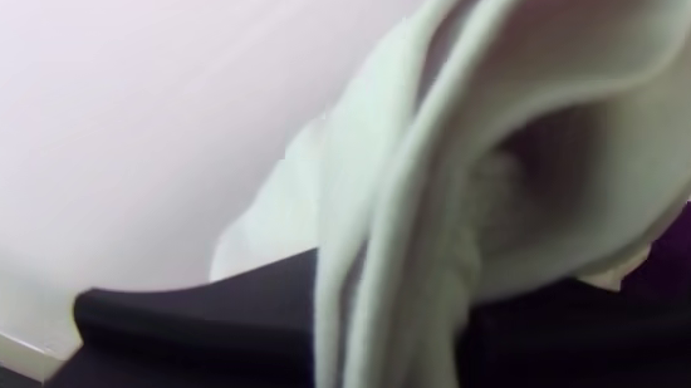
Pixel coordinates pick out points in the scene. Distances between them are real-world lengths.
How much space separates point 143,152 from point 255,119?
0.156 meters

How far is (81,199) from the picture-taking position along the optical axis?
21.65 inches

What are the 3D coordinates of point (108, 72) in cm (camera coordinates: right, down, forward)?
(-26.4, -12.0, 40.9)

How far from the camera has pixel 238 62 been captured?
427 mm

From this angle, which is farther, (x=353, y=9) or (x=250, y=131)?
(x=250, y=131)

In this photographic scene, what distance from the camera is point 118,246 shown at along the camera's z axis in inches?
25.44

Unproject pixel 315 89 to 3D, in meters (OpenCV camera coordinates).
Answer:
(-0.034, -0.114, 0.468)

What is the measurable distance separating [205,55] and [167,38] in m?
0.045

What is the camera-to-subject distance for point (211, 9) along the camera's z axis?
0.376 meters

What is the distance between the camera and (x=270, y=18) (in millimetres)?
393

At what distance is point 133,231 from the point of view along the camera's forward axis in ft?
2.029

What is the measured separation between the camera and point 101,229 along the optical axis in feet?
1.988

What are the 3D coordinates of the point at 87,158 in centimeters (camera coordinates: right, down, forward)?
(-34.3, -3.2, 49.6)

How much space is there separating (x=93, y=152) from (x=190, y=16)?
0.786 ft

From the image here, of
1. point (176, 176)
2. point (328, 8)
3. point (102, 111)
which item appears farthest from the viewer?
point (176, 176)

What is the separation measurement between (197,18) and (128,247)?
1.416 ft

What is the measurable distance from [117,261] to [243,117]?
1.329ft

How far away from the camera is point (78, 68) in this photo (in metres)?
0.397

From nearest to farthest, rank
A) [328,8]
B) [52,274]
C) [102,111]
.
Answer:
[328,8] < [102,111] < [52,274]

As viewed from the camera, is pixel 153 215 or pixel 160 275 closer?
pixel 153 215

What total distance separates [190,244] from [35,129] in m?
0.301

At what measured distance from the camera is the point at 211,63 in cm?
42.3

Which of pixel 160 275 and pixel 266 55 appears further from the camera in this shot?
pixel 160 275
